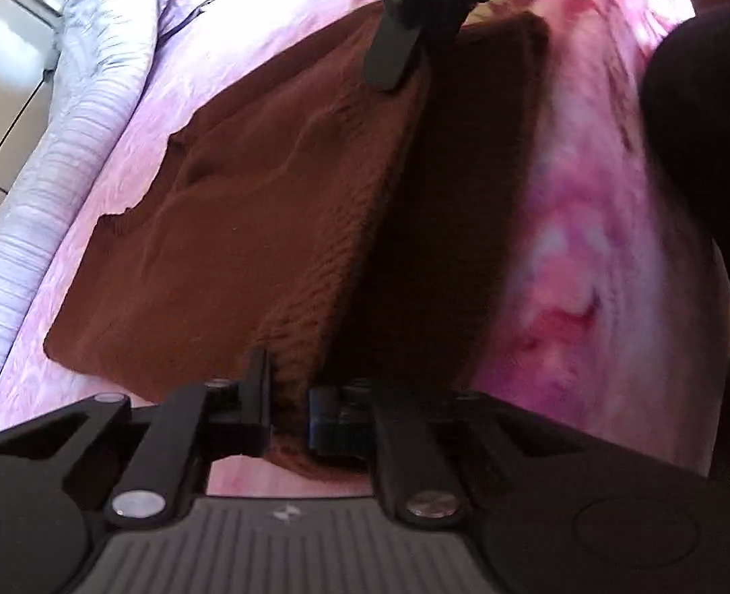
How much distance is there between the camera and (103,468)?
0.072 meters

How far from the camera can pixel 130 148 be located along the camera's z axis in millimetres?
682

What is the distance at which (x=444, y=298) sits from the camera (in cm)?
17.0

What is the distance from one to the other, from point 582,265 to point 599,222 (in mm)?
19

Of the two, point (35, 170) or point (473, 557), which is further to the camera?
point (35, 170)

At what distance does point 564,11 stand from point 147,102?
77.7 centimetres

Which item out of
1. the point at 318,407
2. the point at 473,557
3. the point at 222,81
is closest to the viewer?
the point at 473,557

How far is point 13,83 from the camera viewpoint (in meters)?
1.636

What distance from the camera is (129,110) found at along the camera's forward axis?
78.3cm

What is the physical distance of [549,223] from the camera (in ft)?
0.521

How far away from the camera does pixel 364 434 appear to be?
0.097 m

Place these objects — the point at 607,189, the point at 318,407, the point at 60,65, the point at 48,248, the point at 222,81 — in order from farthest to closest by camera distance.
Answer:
the point at 60,65
the point at 48,248
the point at 222,81
the point at 607,189
the point at 318,407

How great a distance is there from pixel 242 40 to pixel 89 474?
58.0 cm

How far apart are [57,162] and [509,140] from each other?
0.796m

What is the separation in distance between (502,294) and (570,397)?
0.136 ft

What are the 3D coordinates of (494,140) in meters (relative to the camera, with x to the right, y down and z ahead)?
(0.052, -0.059, 0.184)

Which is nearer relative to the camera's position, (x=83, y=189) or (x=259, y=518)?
(x=259, y=518)

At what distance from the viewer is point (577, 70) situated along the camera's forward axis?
0.180 m

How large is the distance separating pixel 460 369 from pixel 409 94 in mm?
101

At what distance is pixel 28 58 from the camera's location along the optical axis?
166.4 cm

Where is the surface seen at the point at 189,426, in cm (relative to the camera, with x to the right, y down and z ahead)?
(-3.0, 2.3, 8.2)

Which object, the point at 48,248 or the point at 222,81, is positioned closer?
the point at 222,81

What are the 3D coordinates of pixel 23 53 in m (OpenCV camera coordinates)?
(-1.498, -1.064, 1.640)
